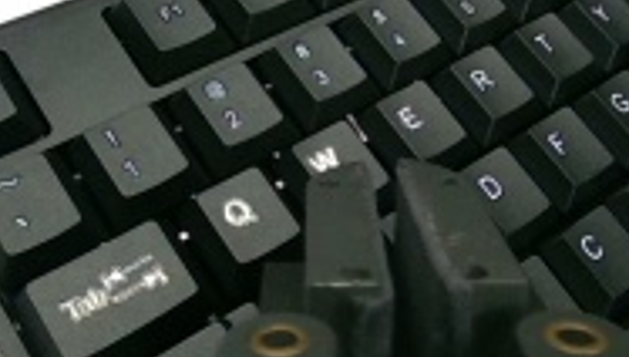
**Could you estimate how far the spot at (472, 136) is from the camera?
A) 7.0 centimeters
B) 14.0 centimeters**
B)

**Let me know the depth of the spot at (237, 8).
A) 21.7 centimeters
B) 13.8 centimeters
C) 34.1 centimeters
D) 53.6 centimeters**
B)

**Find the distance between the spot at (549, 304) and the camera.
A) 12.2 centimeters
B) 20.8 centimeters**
A)

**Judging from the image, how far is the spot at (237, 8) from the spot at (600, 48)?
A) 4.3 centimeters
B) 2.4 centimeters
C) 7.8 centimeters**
C)

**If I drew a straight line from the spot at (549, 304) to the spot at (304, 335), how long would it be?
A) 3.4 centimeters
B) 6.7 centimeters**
B)

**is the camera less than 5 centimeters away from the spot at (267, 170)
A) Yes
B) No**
B)

